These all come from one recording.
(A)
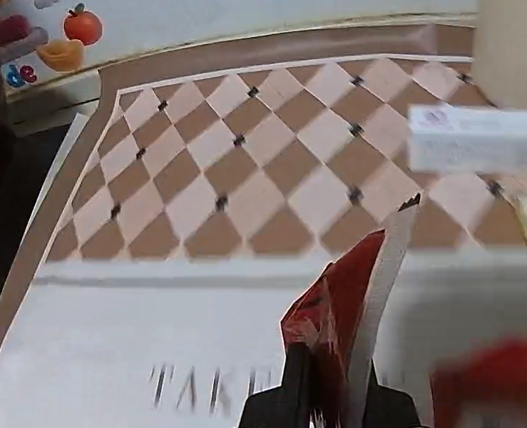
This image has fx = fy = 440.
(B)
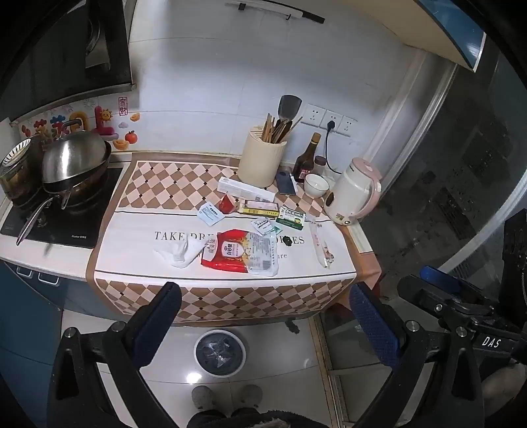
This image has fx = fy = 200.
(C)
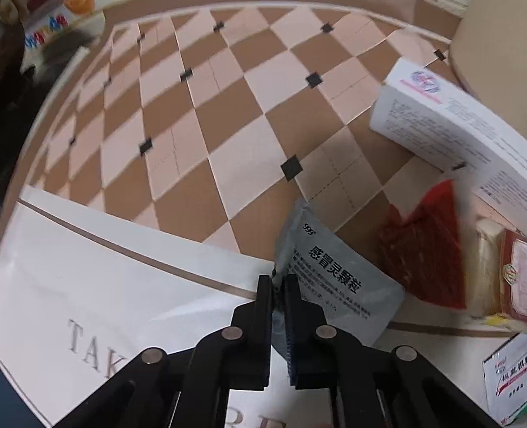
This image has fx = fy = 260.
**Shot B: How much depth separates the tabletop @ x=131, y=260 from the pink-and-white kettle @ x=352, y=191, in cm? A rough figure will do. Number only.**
20

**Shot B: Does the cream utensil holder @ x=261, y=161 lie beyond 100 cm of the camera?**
No

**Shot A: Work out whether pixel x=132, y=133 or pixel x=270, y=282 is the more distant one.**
pixel x=132, y=133

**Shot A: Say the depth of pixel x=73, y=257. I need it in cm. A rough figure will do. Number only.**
41

